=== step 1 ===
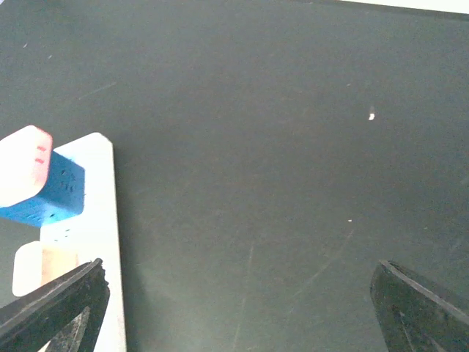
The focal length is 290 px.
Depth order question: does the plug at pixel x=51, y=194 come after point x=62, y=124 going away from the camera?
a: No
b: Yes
a: No
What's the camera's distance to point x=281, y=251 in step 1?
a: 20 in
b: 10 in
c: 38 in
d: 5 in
b: 10 in
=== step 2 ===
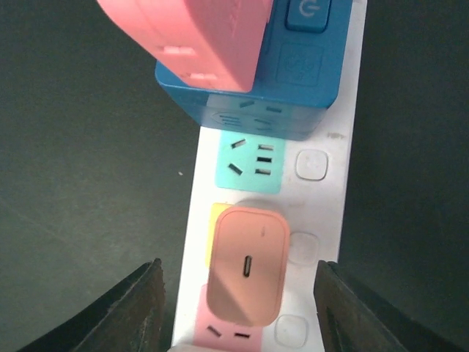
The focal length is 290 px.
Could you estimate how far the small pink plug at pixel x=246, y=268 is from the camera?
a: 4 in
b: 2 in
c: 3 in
a: 4 in
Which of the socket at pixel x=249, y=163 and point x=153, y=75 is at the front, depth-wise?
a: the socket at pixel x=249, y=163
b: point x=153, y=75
a: the socket at pixel x=249, y=163
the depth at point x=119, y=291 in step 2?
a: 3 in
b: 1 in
a: 3 in
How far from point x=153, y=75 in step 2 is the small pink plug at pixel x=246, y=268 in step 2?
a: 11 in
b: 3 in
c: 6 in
c: 6 in
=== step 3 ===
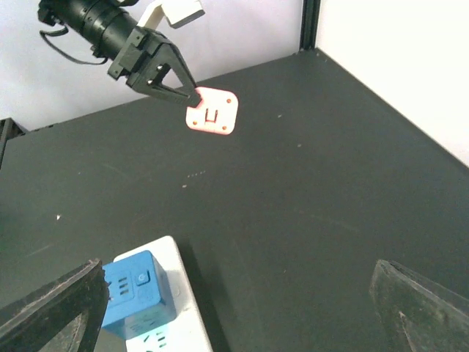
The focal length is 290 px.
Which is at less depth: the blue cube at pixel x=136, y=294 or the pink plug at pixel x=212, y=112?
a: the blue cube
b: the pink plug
a: the blue cube
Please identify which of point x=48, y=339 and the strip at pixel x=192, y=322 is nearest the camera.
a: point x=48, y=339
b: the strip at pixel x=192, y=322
a: point x=48, y=339
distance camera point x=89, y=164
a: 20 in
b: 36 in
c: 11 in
a: 20 in
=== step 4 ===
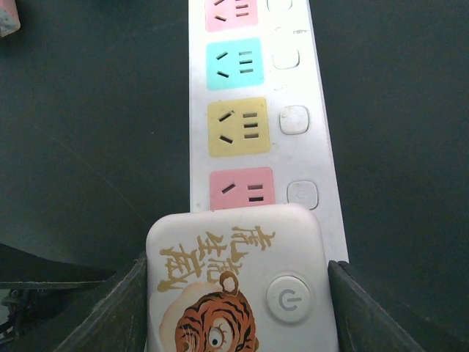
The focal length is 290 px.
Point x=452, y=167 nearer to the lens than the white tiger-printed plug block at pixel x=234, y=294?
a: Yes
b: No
b: No
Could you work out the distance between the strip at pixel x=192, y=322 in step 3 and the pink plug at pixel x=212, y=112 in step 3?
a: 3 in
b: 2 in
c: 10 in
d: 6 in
c: 10 in
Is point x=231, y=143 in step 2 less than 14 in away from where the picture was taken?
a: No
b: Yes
b: Yes
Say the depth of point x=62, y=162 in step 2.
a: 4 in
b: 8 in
b: 8 in
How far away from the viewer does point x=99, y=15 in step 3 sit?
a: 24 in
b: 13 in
b: 13 in
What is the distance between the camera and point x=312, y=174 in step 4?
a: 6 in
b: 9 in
a: 6 in
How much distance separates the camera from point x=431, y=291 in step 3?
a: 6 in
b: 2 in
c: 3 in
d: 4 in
c: 3 in
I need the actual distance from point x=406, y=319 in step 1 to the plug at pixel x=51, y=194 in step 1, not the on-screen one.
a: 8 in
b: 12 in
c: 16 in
b: 12 in
